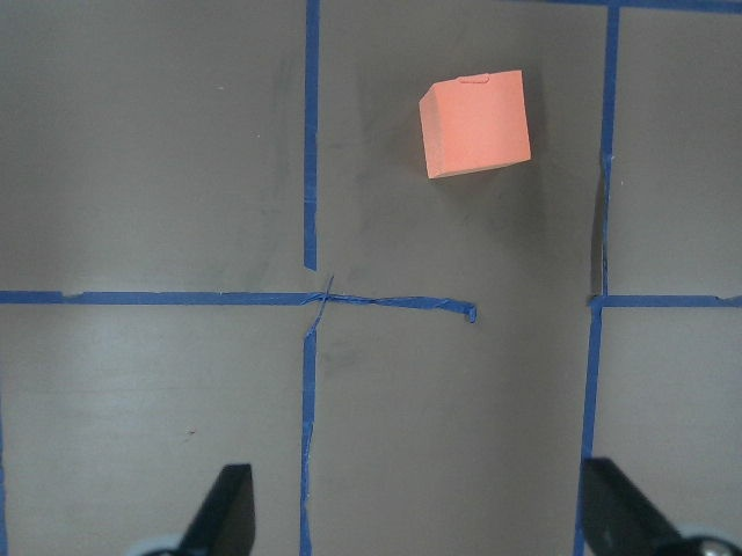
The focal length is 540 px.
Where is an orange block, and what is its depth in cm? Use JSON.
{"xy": [475, 127], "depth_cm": 36.9}
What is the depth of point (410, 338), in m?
0.44
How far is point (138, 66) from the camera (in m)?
0.40
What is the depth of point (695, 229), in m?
0.45
